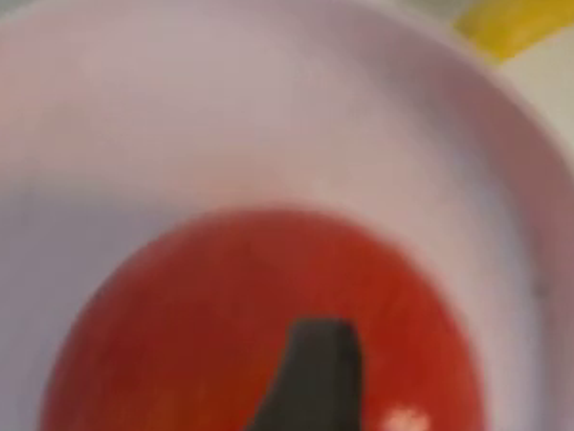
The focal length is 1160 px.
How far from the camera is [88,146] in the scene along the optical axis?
245 millimetres

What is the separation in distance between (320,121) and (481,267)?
47 mm

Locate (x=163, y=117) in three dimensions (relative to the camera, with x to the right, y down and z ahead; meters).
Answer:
(-0.026, -0.021, 0.244)

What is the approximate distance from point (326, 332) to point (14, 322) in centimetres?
15.5

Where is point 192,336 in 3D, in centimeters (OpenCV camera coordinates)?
(-1.5, 1.9, 18.1)

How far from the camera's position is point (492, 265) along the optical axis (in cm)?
25.3

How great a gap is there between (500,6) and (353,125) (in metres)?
0.040

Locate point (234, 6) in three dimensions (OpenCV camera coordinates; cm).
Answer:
(-1.1, -4.2, 23.4)

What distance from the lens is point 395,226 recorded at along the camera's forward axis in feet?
0.822

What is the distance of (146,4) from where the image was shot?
232 millimetres

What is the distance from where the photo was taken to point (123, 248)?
0.817ft

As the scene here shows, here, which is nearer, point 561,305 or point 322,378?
point 322,378

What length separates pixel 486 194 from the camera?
0.250 meters

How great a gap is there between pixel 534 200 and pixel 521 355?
0.035 metres

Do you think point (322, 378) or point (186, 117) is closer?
point (322, 378)

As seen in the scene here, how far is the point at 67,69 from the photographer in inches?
9.43

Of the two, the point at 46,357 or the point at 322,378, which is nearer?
the point at 322,378

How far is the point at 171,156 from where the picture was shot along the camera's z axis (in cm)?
24.6

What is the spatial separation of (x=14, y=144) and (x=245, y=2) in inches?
2.27

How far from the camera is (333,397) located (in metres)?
0.093

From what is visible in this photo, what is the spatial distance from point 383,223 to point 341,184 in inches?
0.49
